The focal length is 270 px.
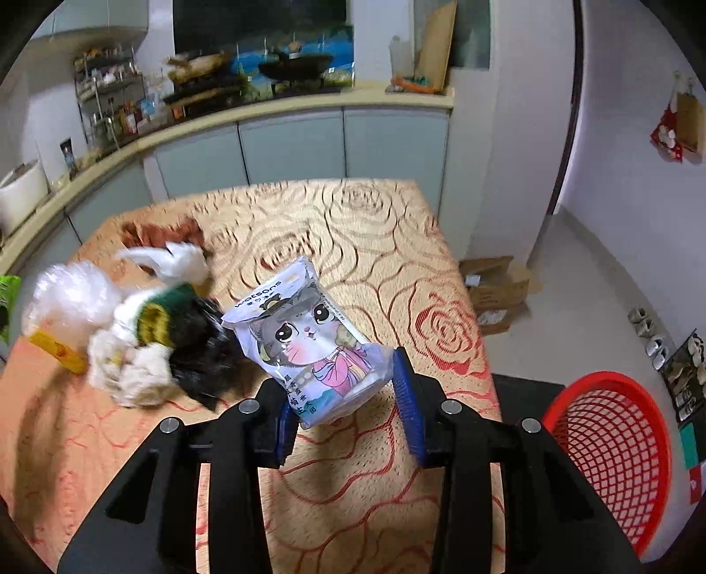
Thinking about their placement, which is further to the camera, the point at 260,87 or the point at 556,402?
the point at 260,87

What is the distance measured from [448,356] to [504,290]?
79.8cm

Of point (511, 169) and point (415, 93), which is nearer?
point (511, 169)

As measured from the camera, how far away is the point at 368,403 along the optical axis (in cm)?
15.5

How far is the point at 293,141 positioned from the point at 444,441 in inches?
37.39

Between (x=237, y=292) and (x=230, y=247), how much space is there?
2.99 inches

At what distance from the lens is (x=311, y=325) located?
92 mm

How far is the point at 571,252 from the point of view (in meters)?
1.345

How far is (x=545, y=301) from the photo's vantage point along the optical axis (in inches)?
42.06

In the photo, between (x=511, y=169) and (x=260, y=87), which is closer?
(x=511, y=169)

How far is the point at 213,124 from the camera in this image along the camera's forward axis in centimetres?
71.9

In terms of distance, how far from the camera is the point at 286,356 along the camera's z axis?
87mm

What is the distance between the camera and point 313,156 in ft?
2.811

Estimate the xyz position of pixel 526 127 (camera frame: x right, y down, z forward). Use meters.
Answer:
(0.505, -0.468, 0.556)

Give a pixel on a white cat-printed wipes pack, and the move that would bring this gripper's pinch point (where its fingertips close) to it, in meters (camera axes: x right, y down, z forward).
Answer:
(311,342), offset (-0.014, -0.019, -0.040)

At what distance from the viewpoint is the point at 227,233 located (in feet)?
0.981

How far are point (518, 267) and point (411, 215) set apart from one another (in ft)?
2.684

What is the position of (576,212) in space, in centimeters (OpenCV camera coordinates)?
(176.1, -60.6, 150.8)

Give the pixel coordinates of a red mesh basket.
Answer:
(613, 455)
